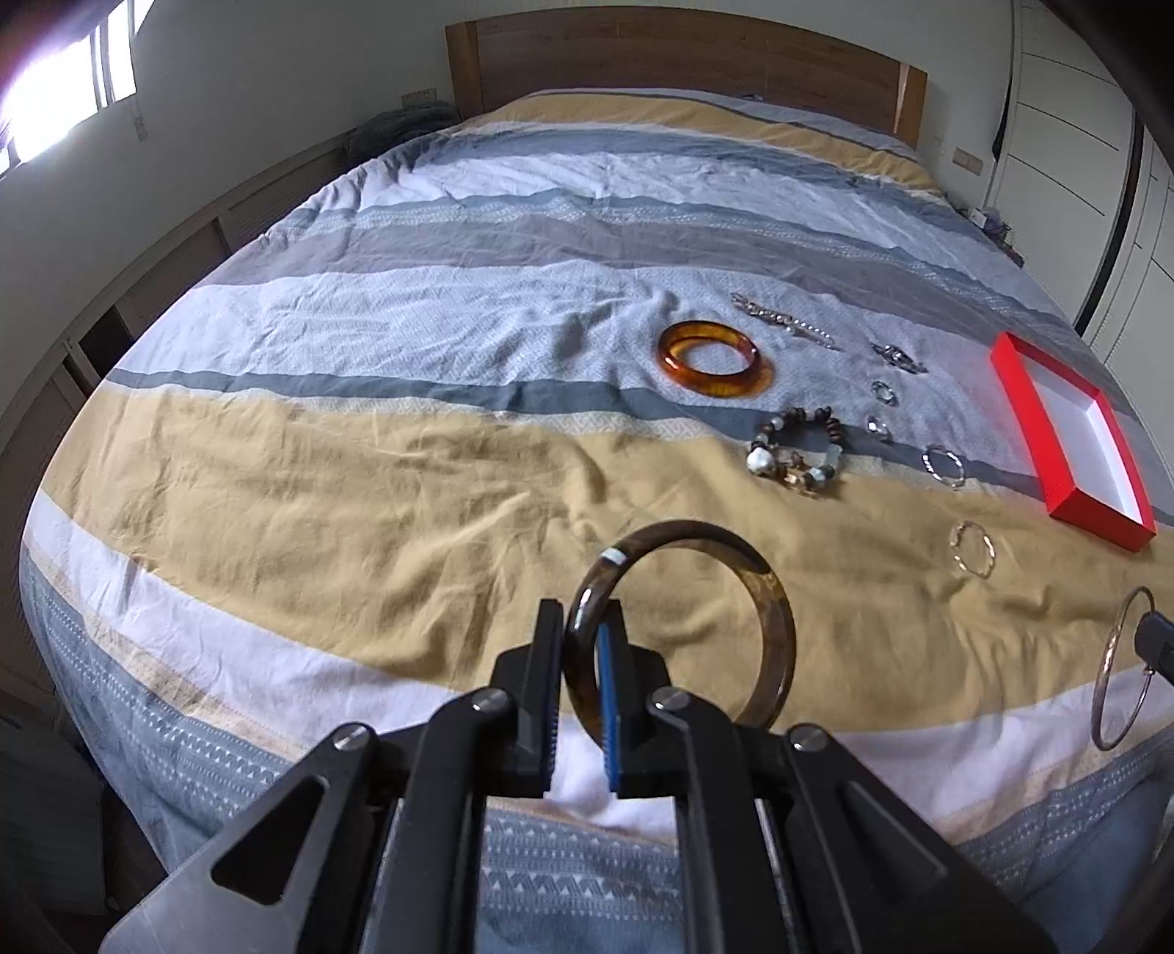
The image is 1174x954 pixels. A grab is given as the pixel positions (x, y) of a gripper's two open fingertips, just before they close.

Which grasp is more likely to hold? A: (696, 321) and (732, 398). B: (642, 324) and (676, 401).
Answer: A

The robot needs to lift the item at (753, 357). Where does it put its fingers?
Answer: [[647, 345], [769, 364]]

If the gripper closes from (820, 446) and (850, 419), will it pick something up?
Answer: No

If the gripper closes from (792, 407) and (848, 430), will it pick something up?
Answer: No

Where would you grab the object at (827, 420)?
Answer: [[802, 430], [840, 408]]

